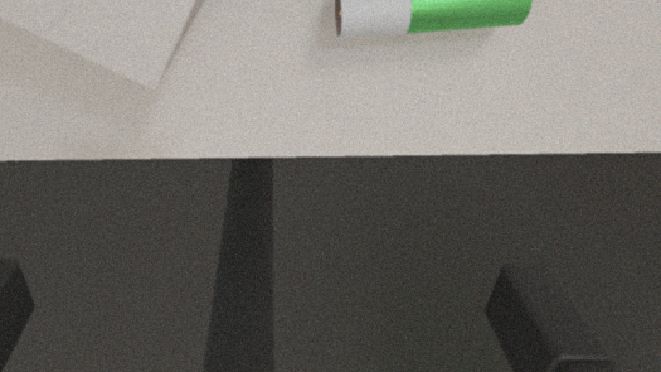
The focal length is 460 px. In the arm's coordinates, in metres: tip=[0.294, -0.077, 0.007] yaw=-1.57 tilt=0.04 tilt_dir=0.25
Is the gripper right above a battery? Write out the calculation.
Battery: pixel (433, 4)
Going straight down, the gripper lands at: (263, 147)
Gap right in the picture ≈ 0.045 m
Gap up in the picture ≈ 0.052 m
Picture right, in the arm's axes = (cos(yaw), sin(yaw)) = (cos(-1.57), sin(-1.57)) = (0.001, -1.000)
Picture up, in the arm's axes = (-sin(yaw), cos(yaw)) = (1.000, 0.001)
Move = gap right × picture right + gap up × picture up = 0.045 × (0.001, -1.000) + 0.052 × (1.000, 0.001) = (0.052, -0.045) m
New position = tip + move = (0.294, -0.077) + (0.052, -0.045) = (0.346, -0.122) m
Distance to move = √(0.052² + (-0.045)²) = 0.069 m
Lined up (within 0.02 m)? 0.069 ≥ 0.02, so no
